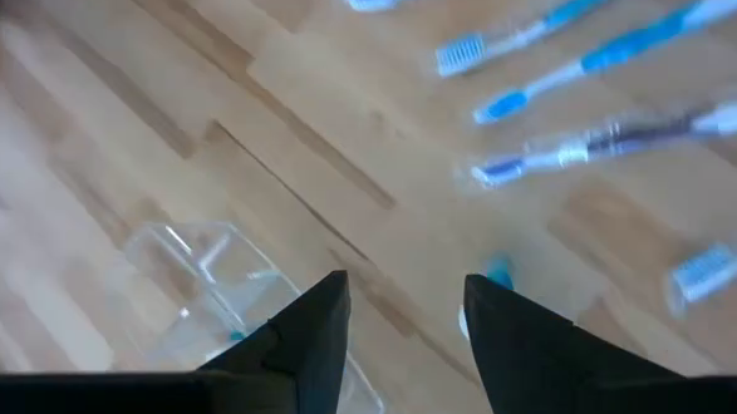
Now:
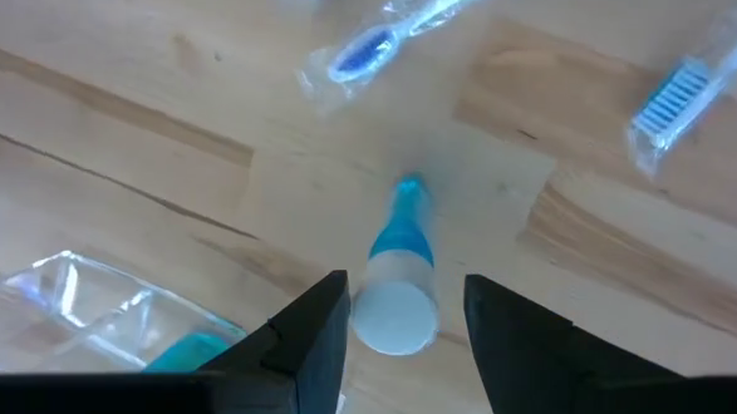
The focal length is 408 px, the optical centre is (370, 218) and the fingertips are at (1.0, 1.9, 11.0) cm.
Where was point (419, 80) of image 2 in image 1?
[531, 198]
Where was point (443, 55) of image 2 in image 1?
[552, 188]
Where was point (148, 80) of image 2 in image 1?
[344, 131]
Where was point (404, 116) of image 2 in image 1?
[512, 216]
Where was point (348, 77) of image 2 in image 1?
[485, 178]
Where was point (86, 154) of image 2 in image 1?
[277, 163]
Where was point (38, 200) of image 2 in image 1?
[229, 181]
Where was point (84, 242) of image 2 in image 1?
[246, 221]
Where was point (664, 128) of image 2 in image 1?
[694, 285]
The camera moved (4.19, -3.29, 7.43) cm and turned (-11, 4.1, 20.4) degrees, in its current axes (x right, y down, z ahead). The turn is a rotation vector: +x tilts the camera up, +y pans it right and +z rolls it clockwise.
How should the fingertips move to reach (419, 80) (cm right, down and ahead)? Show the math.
Match in image 1: (531, 198)
Lens distortion: small
Corrected for the turn = (531, 198) rotated by (11, -4.1, -20.4) degrees = (473, 69)
Parallax in x = 473 − 419 = 54 px
Pixels from centre = 473 − 370 = 103 px
Depth = (focal length × move right − pixels from centre × move ahead) ÷ parallax = (408 × 4.19 − 103 × 7.43) ÷ 54 = (1709.52 − 765.29) ÷ 54 = 944.23 ÷ 54 = 17.5 cm
Right of the camera = (x − centre x) × depth ÷ focal length = (419 − 370) × 17.5 ÷ 408 = 2.1 cm
Down from the camera = (y − centre y) × depth ÷ focal length = (80 − 218) × 17.5 ÷ 408 = -5.9 cm
Offset = (right, down, depth) − fingertips = (2.1, -5.9, 17.5) − (1.0, 1.9, 11.0) = (1.1, -7.8, 6.5) cm
Between the fingers? no
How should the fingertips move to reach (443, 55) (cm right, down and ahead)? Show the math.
Match in image 1: (552, 188)
Lens distortion: small
Corrected for the turn = (552, 188) rotated by (11, -4.1, -20.4) degrees = (490, 52)
Parallax in x = 490 − 443 = 47 px
Pixels from centre = 490 − 370 = 120 px
Depth = (focal length × move right − pixels from centre × move ahead) ÷ parallax = (408 × 4.19 − 120 × 7.43) ÷ 47 = (1709.52 − 891.6) ÷ 47 = 817.92 ÷ 47 = 17.4 cm
Right of the camera = (x − centre x) × depth ÷ focal length = (443 − 370) × 17.4 ÷ 408 = 3.1 cm
Down from the camera = (y − centre y) × depth ÷ focal length = (55 − 218) × 17.4 ÷ 408 = -7.0 cm
Offset = (right, down, depth) − fingertips = (3.1, -7.0, 17.4) − (1.0, 1.9, 11.0) = (2.1, -8.9, 6.4) cm
Between the fingers? no
